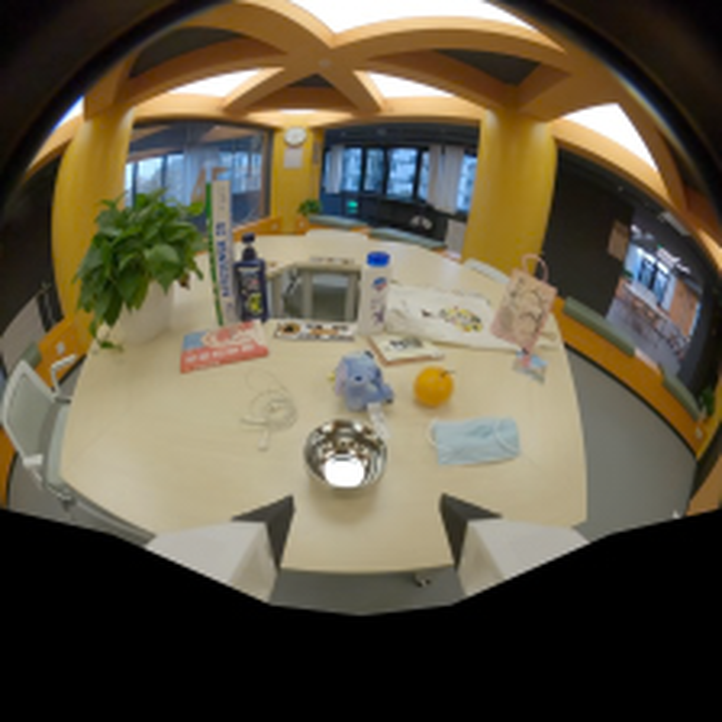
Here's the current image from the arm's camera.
Query: distance from the face mask @ (478, 439) to the wired headphones @ (269, 410) in centimeters?
Result: 36.9
Query: Distance from pixel (585, 340) to the worktop @ (162, 452) in centimeters?
Result: 320.6
Query: How far is the blue plush toy @ (362, 385) to the potted plant @ (136, 262) in centimeters?
Result: 55.0
Query: I'm trying to tell which is farther from the camera, the wired headphones @ (269, 410) or the metal bowl @ (346, 456).
Result: wired headphones
Query: Pixel (162, 256) is less than 20 centimetres from camera, true? (yes/no)
Result: No
Query: What's the distance from my viewpoint to pixel (207, 278) in centimeters?
Result: 98.4
Query: Is it the potted plant @ (136, 262) or pixel (585, 340) that's farther from the camera?
Result: pixel (585, 340)
